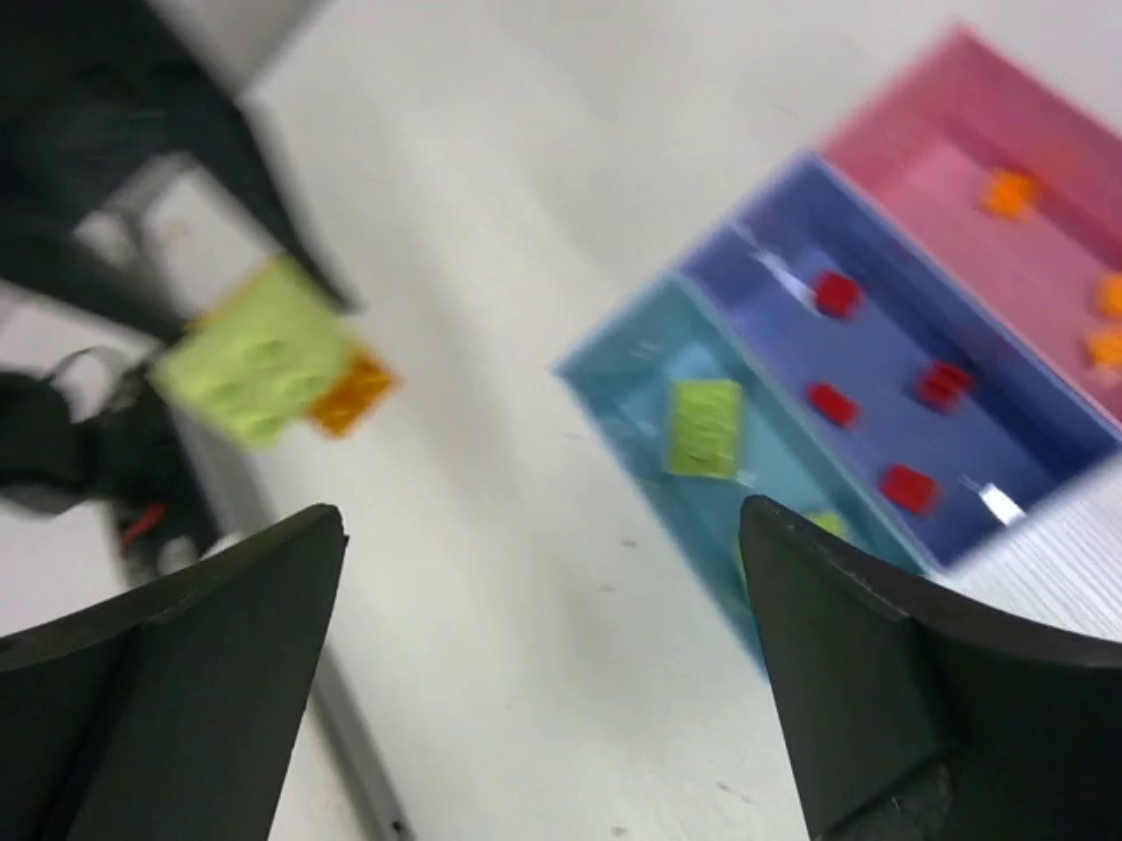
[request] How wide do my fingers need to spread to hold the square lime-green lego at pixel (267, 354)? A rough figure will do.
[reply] About 49 millimeters.
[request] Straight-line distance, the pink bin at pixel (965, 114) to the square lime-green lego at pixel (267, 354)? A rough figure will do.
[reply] About 317 millimeters.
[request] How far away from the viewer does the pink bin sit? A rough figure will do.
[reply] About 314 millimeters.
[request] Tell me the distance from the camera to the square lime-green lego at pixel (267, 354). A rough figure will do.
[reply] About 194 millimeters.
